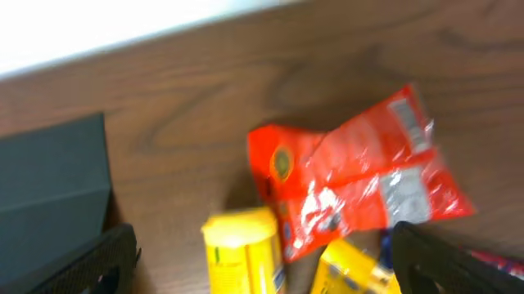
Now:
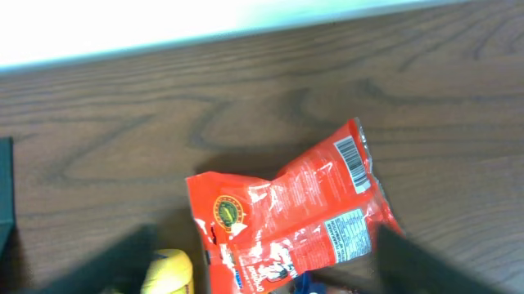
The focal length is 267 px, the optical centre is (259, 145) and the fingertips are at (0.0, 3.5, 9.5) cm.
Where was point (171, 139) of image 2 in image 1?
[248, 103]
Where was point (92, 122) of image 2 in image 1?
[172, 93]
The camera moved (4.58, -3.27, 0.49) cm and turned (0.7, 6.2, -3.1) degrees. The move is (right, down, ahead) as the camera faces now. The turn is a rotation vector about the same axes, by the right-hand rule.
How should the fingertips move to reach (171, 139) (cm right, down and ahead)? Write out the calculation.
In image 1: (248, 103)
Lens distortion: small
Corrected for the turn = (248, 103) rotated by (-0.7, -6.2, 3.1) degrees = (221, 105)
Parallax in x = 221 - 171 = 50 px
Pixels from centre = 221 - 259 = -38 px
Depth = (focal length * move right - pixels from centre * move ahead) / parallax = (267 * 4.58 - (-38) * 0.49) / 50 = (1222.86 - (-18.62)) / 50 = 1241.48 / 50 = 24.8 cm
Right of the camera = (x - centre x) * depth / focal length = (171 - 259) * 24.8 / 267 = -8.2 cm
Down from the camera = (y - centre y) * depth / focal length = (139 - 145) * 24.8 / 267 = -0.6 cm
From the fingertips = (right, down, depth) - fingertips = (-8.2, -0.6, 24.8) - (0.0, 3.5, 9.5) = (-8.2, -4.1, 15.3) cm
Between the fingers? no
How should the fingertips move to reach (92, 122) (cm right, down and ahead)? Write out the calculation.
In image 1: (172, 93)
Lens distortion: small
Corrected for the turn = (172, 93) rotated by (-0.7, -6.2, 3.1) degrees = (142, 89)
Parallax in x = 142 - 92 = 50 px
Pixels from centre = 142 - 259 = -117 px
Depth = (focal length * move right - pixels from centre * move ahead) / parallax = (267 * 4.58 - (-117) * 0.49) / 50 = (1222.86 - (-57.33)) / 50 = 1280.19 / 50 = 25.6 cm
Right of the camera ~ -16.3 cm
Down from the camera ~ -2.3 cm
From the fingertips = (right, down, depth) - fingertips = (-16.3, -2.3, 25.6) - (0.0, 3.5, 9.5) = (-16.3, -5.8, 16.1) cm
Between the fingers? no
